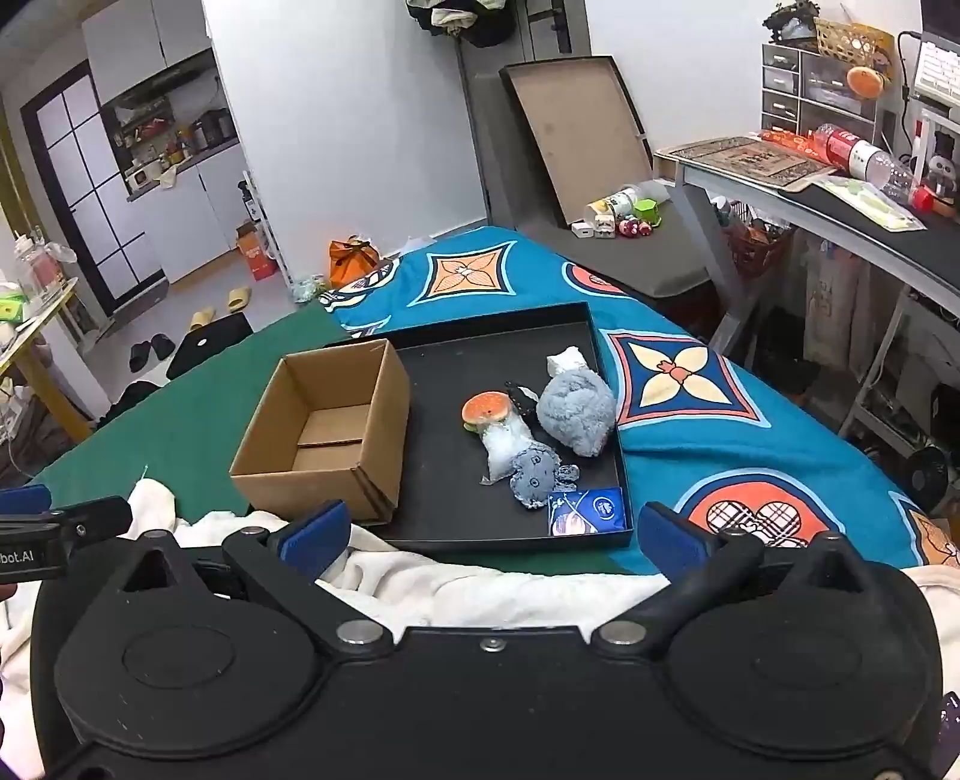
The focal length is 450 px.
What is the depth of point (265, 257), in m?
2.066
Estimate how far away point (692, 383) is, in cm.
51.2
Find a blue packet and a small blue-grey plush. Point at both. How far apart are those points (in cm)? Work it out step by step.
Blue packet: pixel (575, 513), depth: about 40.2 cm
Small blue-grey plush: pixel (575, 407), depth: about 43.8 cm
Gap in the image plane: about 9.8 cm
Depth gap = 43.8 - 40.2 = 3.6 cm
Total distance = sqrt(gap in the image plane^2 + depth gap^2) = sqrt(9.8^2 + 3.6^2) = 10.4 cm
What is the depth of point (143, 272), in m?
2.500
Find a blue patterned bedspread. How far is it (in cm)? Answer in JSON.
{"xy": [714, 445], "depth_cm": 43.5}
